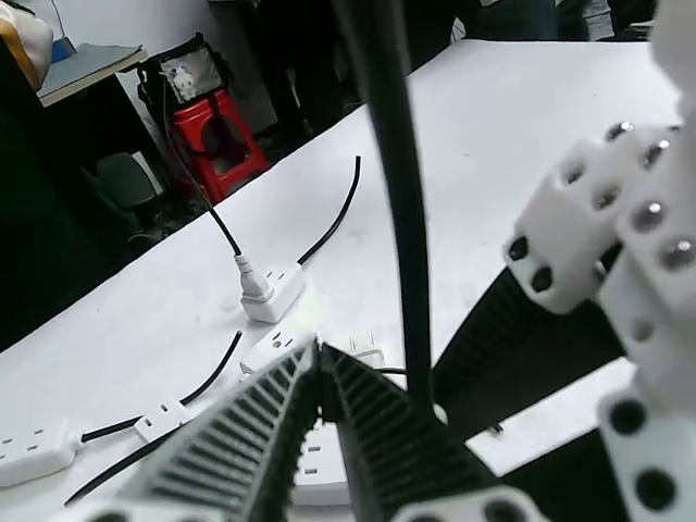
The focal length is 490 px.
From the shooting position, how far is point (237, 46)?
2.122 metres

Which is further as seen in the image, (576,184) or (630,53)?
(630,53)

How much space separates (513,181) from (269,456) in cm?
33.7

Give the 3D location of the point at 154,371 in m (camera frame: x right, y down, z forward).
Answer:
(-0.120, 0.076, 0.326)

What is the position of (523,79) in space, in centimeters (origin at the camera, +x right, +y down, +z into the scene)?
(18.4, -17.3, 49.1)

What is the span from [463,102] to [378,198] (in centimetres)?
16.0

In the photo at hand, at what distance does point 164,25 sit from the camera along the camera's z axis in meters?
1.898

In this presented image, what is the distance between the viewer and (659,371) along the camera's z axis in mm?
68

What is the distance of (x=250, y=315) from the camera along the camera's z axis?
0.338m

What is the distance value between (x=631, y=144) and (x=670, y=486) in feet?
0.167

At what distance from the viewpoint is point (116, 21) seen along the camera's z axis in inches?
70.32

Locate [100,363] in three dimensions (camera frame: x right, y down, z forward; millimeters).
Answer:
(-164, 75, 345)

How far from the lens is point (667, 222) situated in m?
0.066

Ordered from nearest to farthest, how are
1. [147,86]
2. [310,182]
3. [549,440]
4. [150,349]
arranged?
[549,440] → [150,349] → [310,182] → [147,86]

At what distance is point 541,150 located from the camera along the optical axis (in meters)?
0.399

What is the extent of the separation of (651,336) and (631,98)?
1.429ft

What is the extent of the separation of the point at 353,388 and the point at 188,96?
1834mm

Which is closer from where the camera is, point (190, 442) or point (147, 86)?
point (190, 442)

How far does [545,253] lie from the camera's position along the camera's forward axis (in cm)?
9.4

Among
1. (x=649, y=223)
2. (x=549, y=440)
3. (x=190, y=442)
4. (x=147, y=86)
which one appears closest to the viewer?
(x=649, y=223)

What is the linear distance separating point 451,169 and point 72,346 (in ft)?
1.061

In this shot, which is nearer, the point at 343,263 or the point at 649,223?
the point at 649,223

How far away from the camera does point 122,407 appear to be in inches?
12.29
